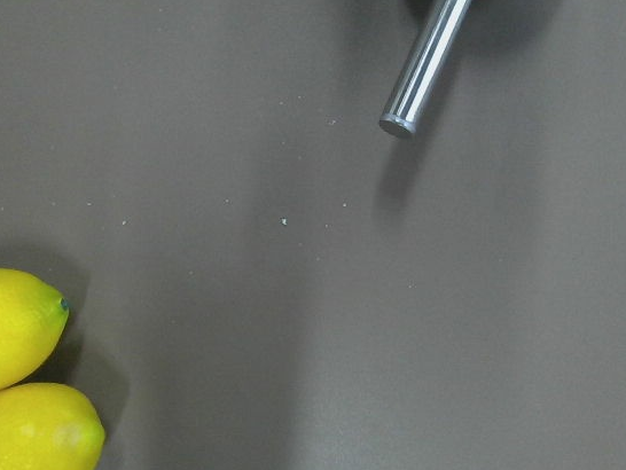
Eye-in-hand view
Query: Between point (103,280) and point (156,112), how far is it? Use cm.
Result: 10.7 centimeters.
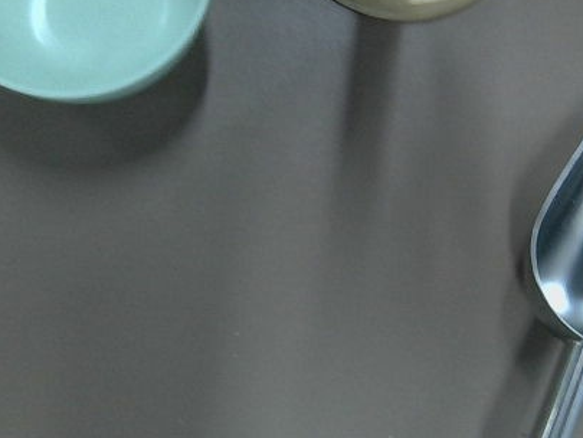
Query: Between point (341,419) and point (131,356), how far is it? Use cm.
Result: 11.8 centimeters.
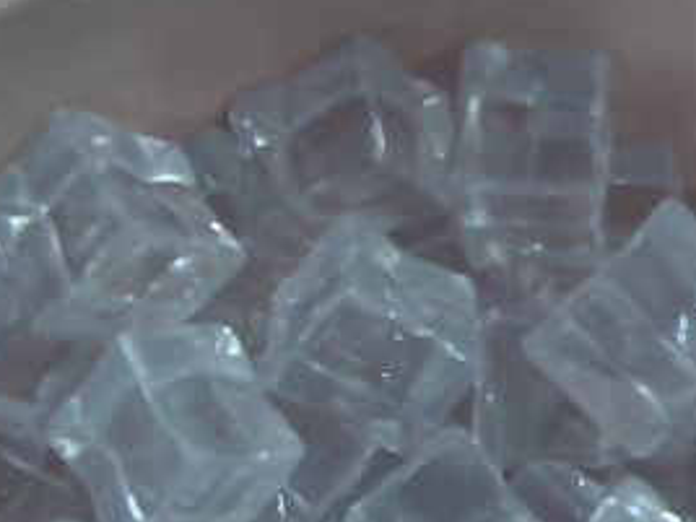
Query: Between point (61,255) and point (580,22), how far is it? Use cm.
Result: 7.1 centimeters.
